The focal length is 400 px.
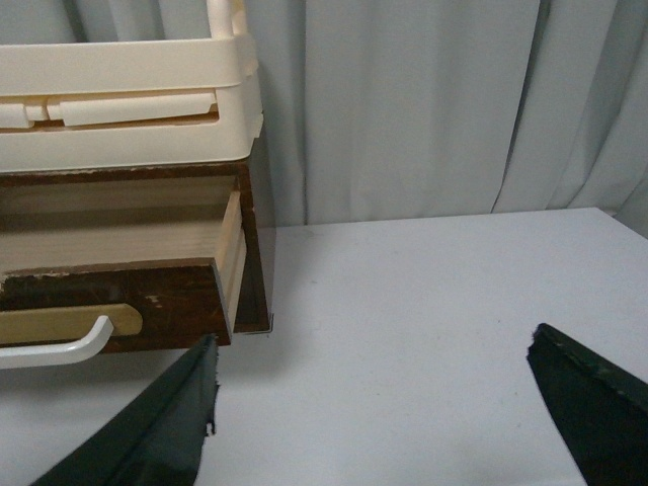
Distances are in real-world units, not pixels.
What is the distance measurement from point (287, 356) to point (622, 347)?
1.287 ft

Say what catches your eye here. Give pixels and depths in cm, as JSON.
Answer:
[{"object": "drawer", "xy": [102, 285], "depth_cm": 27.2}]

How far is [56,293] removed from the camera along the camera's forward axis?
272 millimetres

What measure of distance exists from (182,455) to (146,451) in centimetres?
1.4

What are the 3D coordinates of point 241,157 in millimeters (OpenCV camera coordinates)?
(-79, -87, 386)

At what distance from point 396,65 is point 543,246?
376 mm

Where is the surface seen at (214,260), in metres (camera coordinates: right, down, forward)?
(-0.076, 0.009, 0.276)

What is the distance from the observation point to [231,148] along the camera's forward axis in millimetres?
378

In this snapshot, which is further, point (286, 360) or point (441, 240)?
point (441, 240)

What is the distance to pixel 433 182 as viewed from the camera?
689 millimetres

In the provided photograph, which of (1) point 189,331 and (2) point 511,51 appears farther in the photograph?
(2) point 511,51

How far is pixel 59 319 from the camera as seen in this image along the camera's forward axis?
27.9cm

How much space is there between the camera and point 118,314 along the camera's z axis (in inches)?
11.13

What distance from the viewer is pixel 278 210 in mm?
707

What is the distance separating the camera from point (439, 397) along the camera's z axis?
0.41 m

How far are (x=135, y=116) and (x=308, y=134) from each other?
0.31m

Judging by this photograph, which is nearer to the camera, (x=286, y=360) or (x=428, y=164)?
(x=286, y=360)

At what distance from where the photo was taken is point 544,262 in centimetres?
62.1
